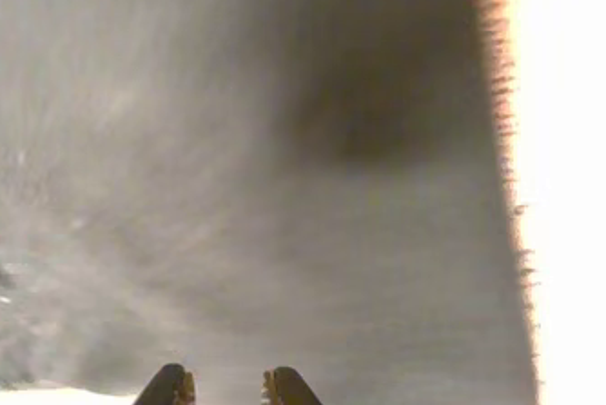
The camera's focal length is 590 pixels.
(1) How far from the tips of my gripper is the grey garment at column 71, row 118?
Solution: 102 millimetres.
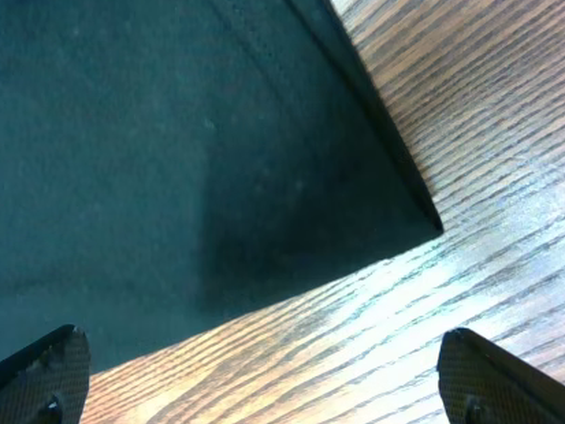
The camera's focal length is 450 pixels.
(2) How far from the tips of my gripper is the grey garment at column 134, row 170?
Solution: 87 millimetres.
